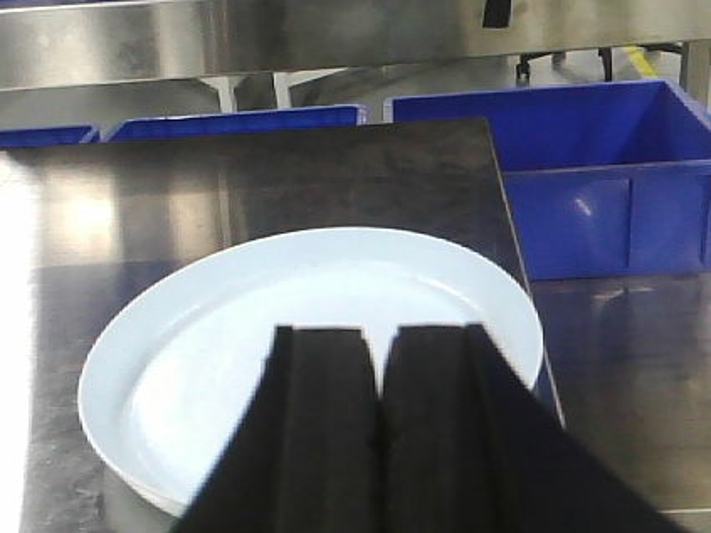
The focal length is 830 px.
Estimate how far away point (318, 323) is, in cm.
39.0
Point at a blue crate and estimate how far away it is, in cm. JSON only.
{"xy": [619, 170], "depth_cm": 107.4}
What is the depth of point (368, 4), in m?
0.585
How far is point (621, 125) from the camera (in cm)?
126.4
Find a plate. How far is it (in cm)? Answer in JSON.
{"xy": [170, 375], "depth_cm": 35.8}
